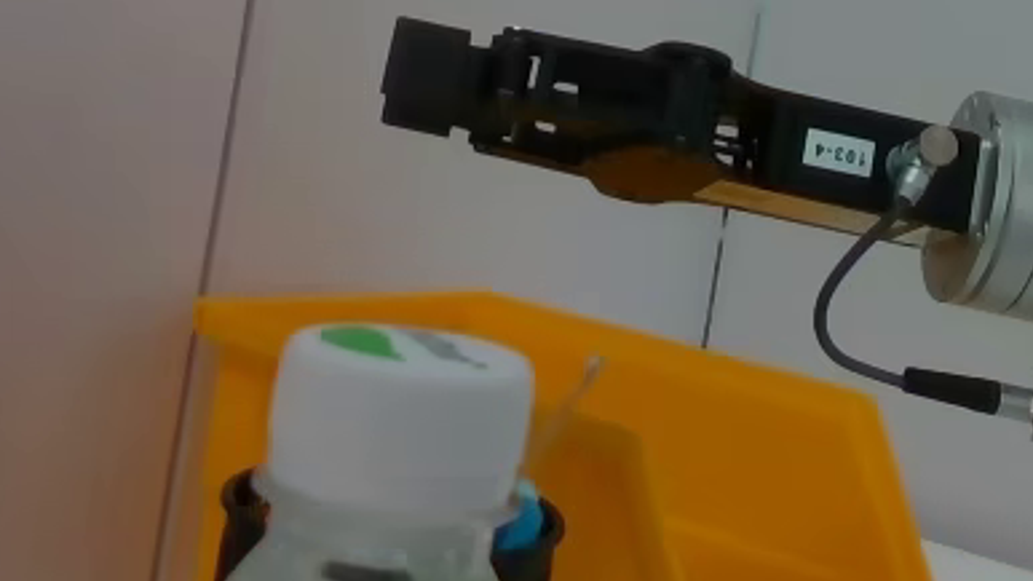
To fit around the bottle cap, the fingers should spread 3.1 cm.
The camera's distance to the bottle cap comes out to 19.6 cm.
